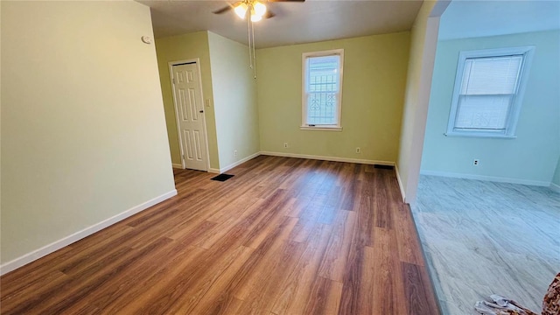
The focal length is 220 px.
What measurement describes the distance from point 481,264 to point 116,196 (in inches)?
145

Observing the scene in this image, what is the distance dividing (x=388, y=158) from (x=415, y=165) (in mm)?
1885

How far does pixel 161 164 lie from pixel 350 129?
142 inches

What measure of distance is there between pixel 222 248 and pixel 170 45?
3.76 m

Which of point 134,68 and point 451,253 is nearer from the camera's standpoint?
point 451,253

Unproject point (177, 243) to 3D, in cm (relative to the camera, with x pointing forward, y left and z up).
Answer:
(216, 100, -84)

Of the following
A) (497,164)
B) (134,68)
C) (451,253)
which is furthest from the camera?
(497,164)

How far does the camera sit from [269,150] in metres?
5.58

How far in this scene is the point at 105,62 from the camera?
7.63 ft

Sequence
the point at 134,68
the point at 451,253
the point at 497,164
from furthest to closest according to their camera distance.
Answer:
1. the point at 497,164
2. the point at 134,68
3. the point at 451,253

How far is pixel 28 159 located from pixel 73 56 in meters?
1.01

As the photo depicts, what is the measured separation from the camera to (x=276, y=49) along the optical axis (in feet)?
16.0

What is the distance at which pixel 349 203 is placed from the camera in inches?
115

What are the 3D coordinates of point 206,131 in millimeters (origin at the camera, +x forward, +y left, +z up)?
(4160, 1372, 485)

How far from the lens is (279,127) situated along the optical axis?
5.32m

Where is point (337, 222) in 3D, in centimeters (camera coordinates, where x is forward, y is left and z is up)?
(246, -64, -73)

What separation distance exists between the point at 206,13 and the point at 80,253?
120 inches

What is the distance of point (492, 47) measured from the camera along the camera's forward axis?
11.5ft

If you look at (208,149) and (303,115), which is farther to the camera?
(303,115)

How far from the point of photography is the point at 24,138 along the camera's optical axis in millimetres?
1845

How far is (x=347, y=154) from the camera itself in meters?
4.86

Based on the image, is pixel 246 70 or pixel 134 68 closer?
pixel 134 68

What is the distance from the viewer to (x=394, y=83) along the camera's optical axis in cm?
419
